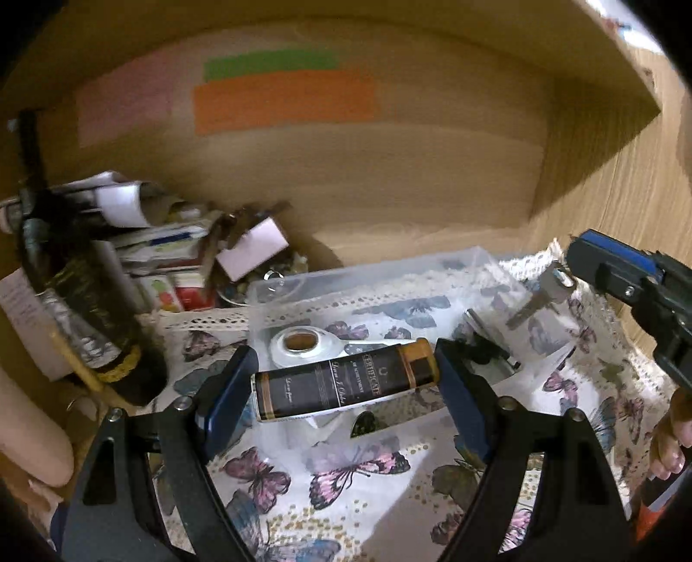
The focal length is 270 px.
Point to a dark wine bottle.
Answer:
(65,277)

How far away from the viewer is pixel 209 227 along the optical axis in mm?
217

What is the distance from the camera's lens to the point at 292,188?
304mm

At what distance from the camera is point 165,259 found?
0.189 metres

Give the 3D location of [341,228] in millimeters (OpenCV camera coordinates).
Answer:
(-6, -67, 352)

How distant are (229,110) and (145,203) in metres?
0.136

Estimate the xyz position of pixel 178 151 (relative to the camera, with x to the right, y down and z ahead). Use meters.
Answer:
(-0.193, -0.147, 0.236)

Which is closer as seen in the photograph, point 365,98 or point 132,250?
point 132,250

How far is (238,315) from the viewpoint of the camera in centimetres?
25.4

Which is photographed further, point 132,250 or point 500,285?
point 500,285

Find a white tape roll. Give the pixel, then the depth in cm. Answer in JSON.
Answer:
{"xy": [299, 344], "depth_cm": 22.8}

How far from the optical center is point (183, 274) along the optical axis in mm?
216

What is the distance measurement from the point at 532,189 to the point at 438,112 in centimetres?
24.4

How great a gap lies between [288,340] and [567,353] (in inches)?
10.10

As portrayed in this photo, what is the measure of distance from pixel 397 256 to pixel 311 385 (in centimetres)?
32.0

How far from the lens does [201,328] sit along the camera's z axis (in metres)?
0.243

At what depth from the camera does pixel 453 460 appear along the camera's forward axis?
0.167m

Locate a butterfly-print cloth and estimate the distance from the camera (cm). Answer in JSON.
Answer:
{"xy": [355, 467], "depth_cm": 16.8}

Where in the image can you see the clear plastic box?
[303, 281]

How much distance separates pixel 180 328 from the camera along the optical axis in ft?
0.775

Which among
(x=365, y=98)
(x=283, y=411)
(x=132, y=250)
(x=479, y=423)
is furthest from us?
(x=365, y=98)
